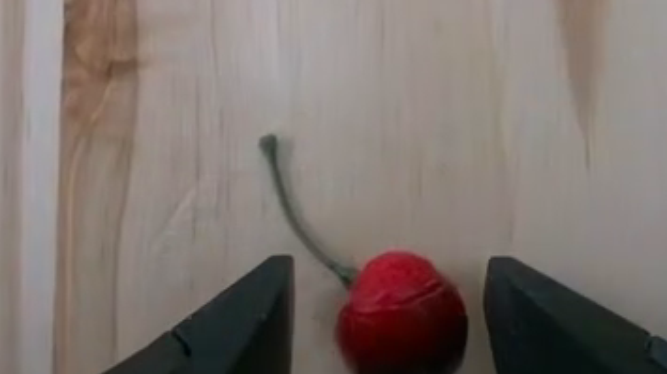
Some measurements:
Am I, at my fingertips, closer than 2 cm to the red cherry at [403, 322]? yep
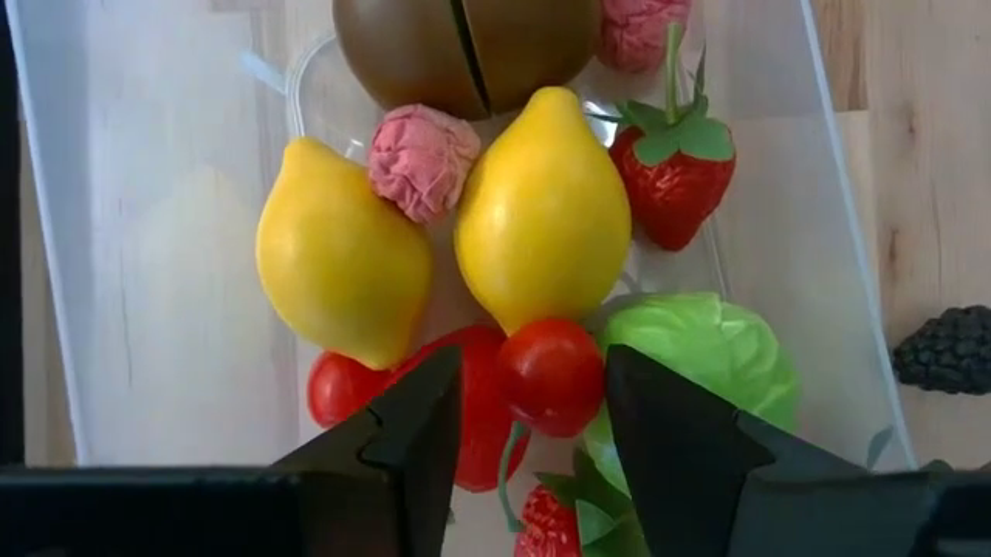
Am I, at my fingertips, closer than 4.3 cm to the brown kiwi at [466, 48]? nope
